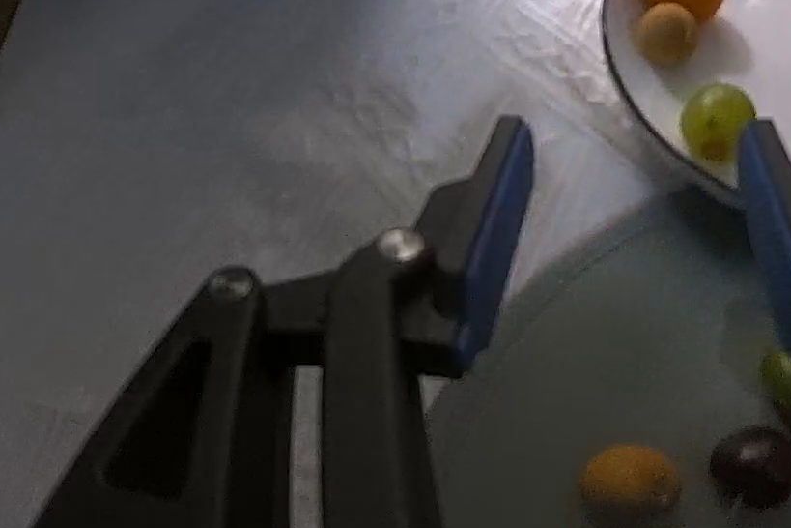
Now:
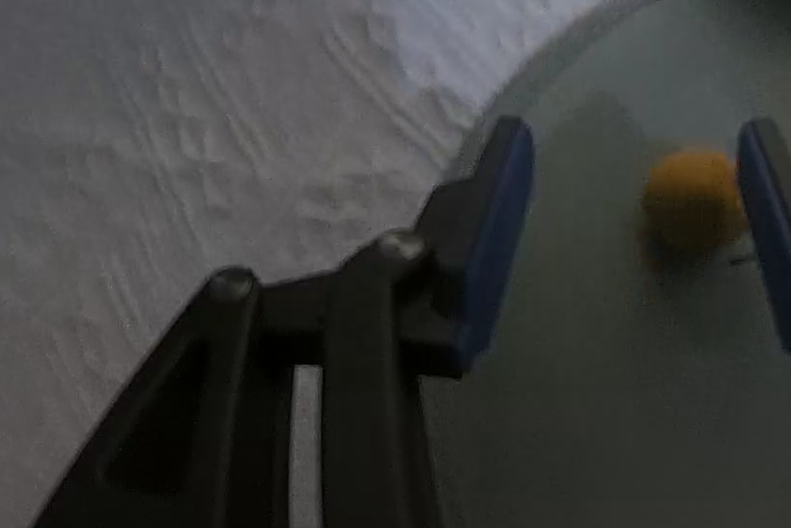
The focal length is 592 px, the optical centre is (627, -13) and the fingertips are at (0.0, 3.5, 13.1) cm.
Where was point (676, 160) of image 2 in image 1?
[610, 457]
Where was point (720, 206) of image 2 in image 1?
[650, 504]
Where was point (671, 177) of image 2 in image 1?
[606, 477]
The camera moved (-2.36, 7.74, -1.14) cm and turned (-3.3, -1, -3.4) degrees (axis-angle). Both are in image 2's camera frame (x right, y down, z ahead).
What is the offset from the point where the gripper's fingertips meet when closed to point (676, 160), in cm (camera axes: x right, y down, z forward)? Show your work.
Same point in image 1: (610, 457)
Lens distortion: too large to triangulate
Depth by eye ≈ 13.6 cm
Right of the camera = (x − centre x) × depth ÷ focal length = (676 − 627) × 13.6 ÷ 592 = 1.1 cm
Down from the camera = (y − centre y) × depth ÷ focal length = (160 − (-13)) × 13.6 ÷ 592 = 4.0 cm
From the fingertips = (right, down, depth) − fingertips = (1.1, 4.0, 13.6) − (0.0, 3.5, 13.1) = (1.1, 0.5, 0.5) cm
Between the fingers? yes
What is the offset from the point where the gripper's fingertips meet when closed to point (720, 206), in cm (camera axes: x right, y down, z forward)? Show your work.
Same point in image 1: (650, 504)
Lens distortion: too large to triangulate
Depth by eye ≈ 13.0 cm
Right of the camera ≈ 2.2 cm
Down from the camera ≈ 5.1 cm
From the fingertips = (right, down, depth) − fingertips = (2.2, 5.1, 13.0) − (0.0, 3.5, 13.1) = (2.2, 1.6, -0.1) cm
Between the fingers? maybe
